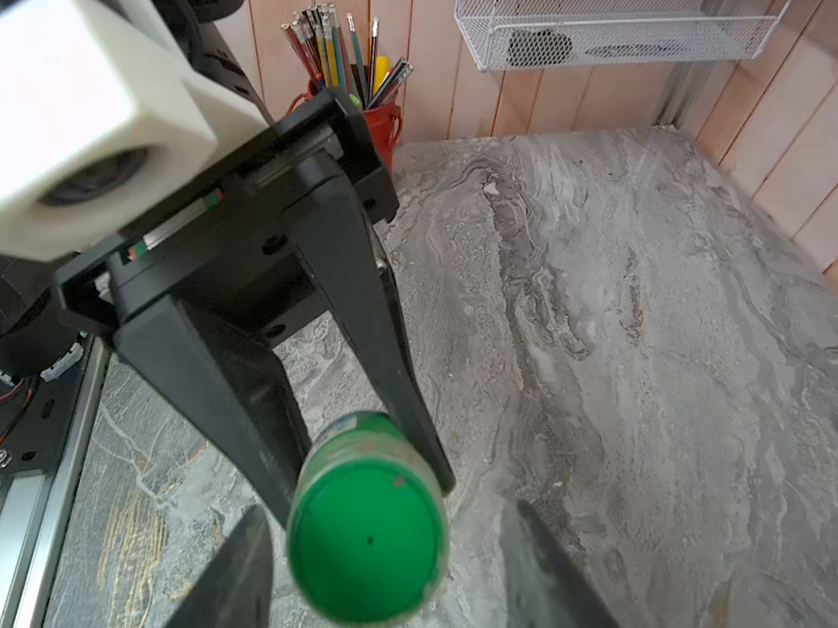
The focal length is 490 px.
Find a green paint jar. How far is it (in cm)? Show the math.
Location: (369, 534)
Edges: (289, 520), (446, 520)
Apparent span = 446 - 289 = 157 px
True span ~ 3.1 cm
Distance = focal length * true span / apparent span = 490 * 3.1 / 157 = 9.7 cm
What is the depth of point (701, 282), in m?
0.508
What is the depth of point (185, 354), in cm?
12.8
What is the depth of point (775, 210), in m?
0.599
